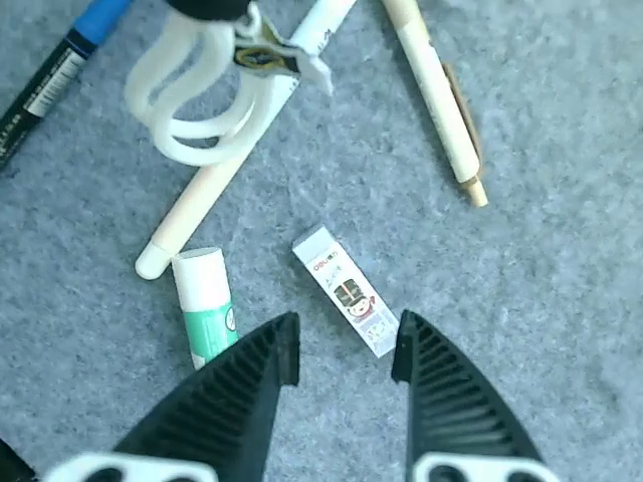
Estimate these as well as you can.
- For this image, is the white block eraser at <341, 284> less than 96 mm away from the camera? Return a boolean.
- False
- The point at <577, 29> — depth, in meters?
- 0.19 m.
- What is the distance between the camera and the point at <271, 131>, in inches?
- 7 in.
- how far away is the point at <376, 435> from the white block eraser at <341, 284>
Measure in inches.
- 3 in.
